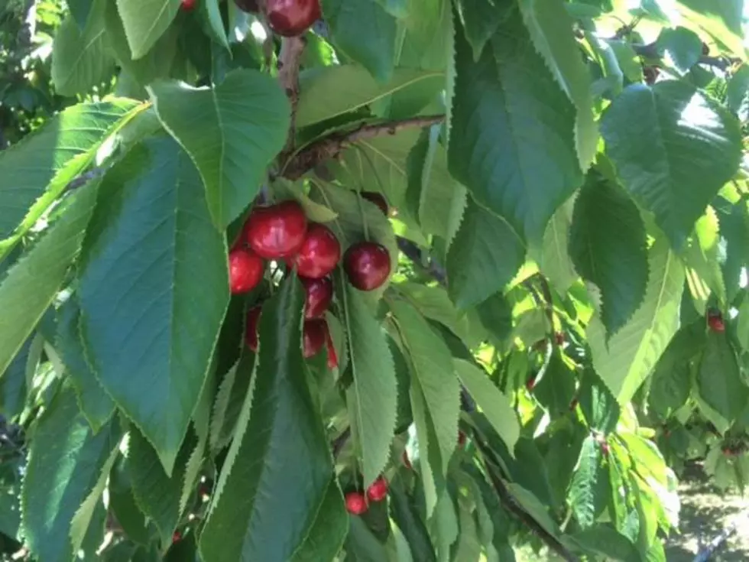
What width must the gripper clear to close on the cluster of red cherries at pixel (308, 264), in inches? roughly 2.3 in
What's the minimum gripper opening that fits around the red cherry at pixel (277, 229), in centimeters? roughly 2.2 cm
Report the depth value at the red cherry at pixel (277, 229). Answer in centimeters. roughly 49.8 cm
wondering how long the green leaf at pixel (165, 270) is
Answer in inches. roughly 4.1 in
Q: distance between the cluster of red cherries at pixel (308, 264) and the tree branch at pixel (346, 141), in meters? roughly 0.063 m
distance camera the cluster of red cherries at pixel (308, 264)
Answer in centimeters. roughly 51.9 cm
